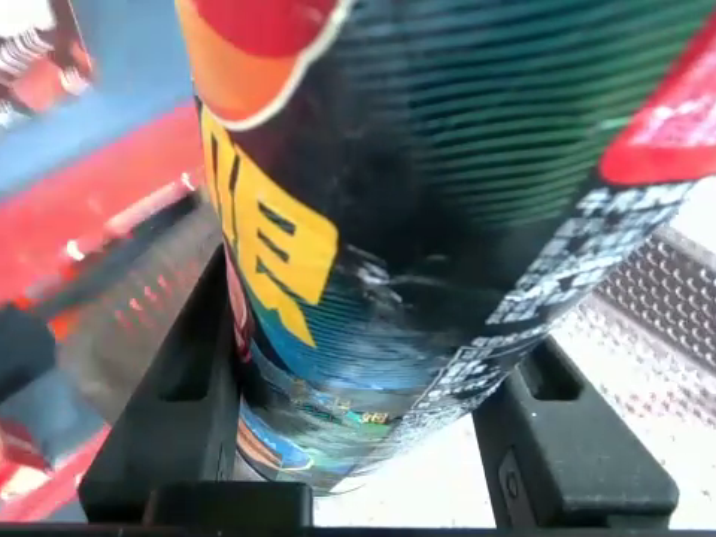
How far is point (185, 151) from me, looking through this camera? About 0.296 m.
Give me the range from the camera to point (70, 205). I'd say 0.269 m.
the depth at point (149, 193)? The depth is 0.284 m.
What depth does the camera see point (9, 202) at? It's about 0.259 m away.
